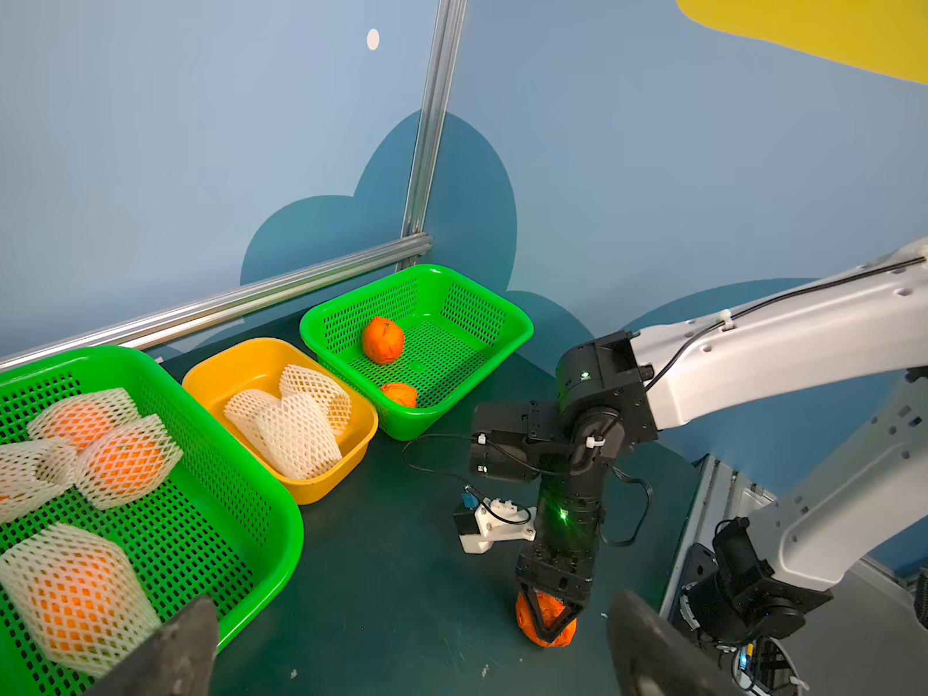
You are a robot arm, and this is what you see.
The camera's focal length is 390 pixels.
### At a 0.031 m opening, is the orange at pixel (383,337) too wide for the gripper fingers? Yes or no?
yes

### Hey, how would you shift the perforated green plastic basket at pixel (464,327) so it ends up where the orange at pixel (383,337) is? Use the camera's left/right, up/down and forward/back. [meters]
left 0.147 m, down 0.027 m, back 0.118 m

